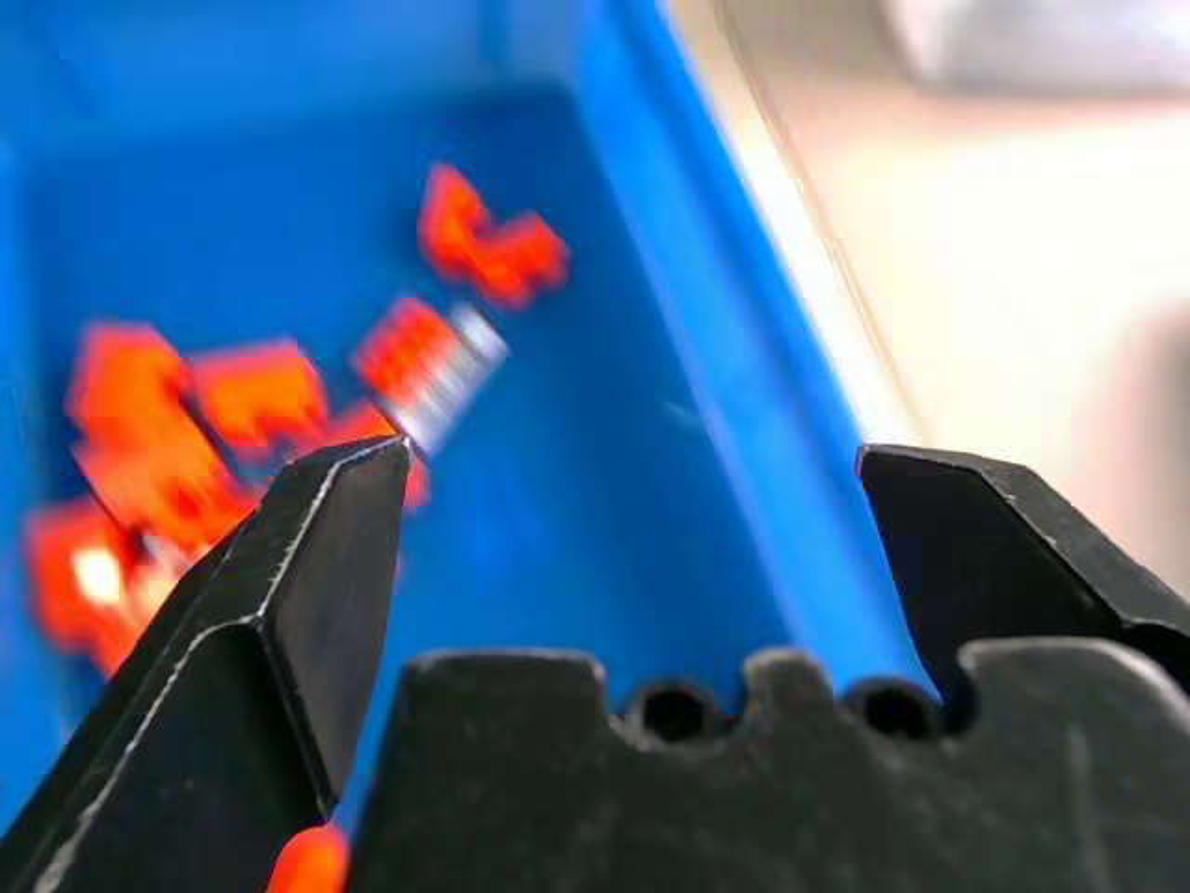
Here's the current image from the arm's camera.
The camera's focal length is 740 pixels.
Query: Which side of the silvery-grey battery located at (x=476, y=354), left or right in the camera view, faces away from the orange block located at (x=263, y=395)?
Result: Right.
Query: If a sideways scanning beam hits the silvery-grey battery located at (x=476, y=354) after the orange block located at (x=263, y=395), is it travelling toward the right or left?
Result: Right.
